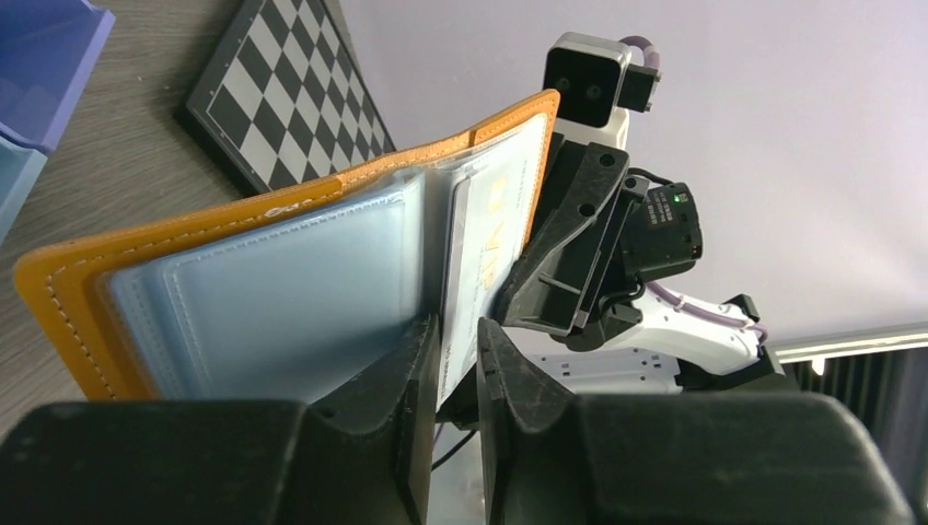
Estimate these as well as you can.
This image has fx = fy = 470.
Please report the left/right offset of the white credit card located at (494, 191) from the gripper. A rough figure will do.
Right by 13 millimeters.
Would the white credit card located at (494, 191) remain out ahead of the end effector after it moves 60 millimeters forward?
No.
